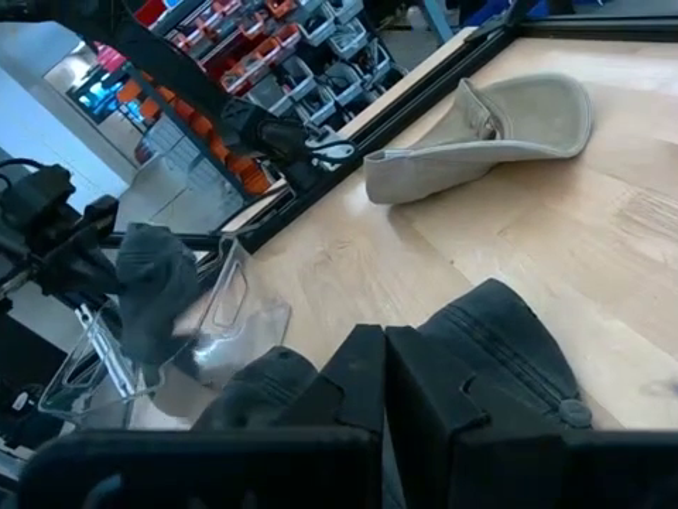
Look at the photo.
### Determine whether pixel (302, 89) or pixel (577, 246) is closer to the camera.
pixel (577, 246)

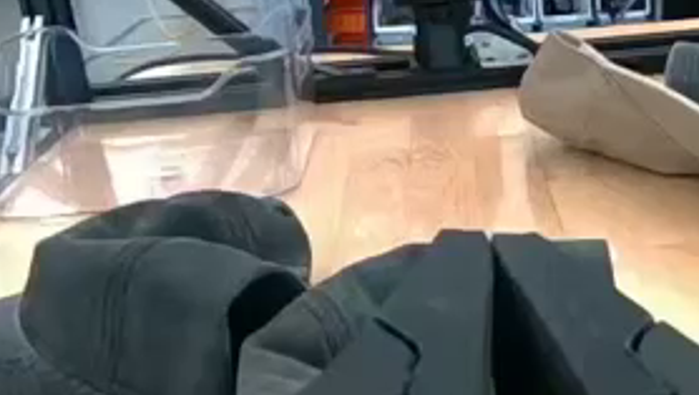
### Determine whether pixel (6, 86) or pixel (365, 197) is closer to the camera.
pixel (365, 197)

